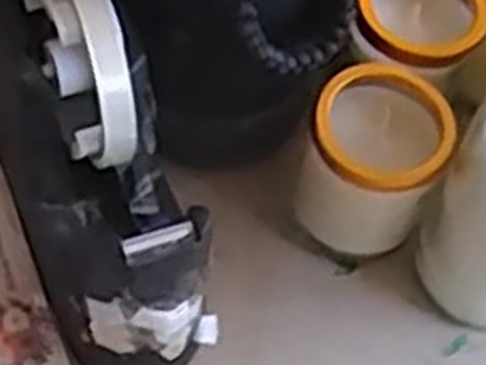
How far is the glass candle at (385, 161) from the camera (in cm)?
52.4
